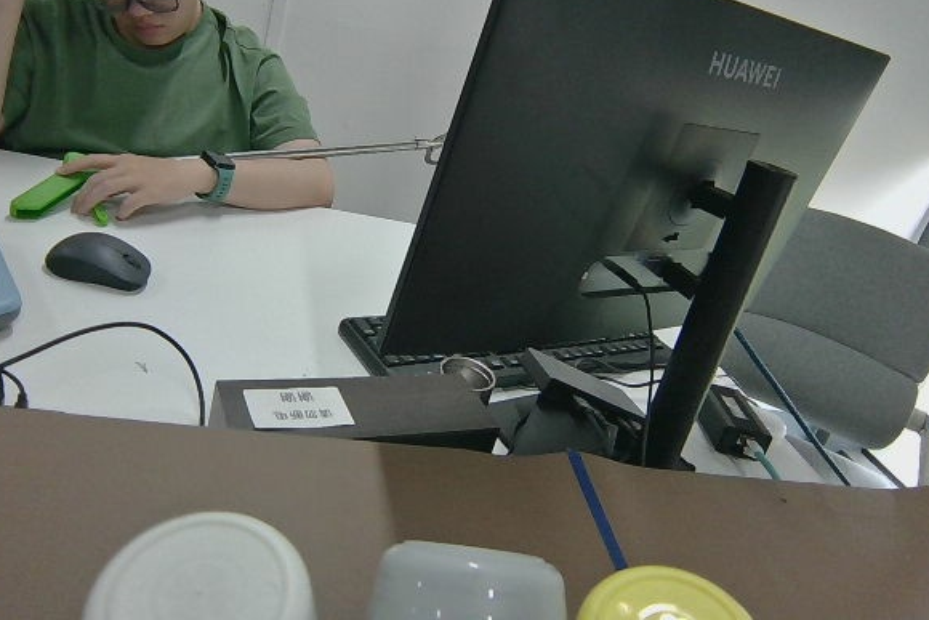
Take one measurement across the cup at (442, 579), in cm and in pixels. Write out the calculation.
Real size ≈ 5.5 cm
Edges: (377, 579), (561, 579)
Apparent size = 561 - 377 = 184 px
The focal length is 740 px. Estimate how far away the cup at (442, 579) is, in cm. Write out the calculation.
Distance = focal length * real size / apparent size = 740 * 5.5 / 184 = 22.1 cm
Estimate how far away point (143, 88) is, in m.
1.143
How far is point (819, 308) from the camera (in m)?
1.569
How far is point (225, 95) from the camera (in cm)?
121.7
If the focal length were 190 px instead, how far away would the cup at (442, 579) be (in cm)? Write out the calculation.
Distance = focal length * real size / apparent size = 190 * 5.5 / 184 = 5.7 cm
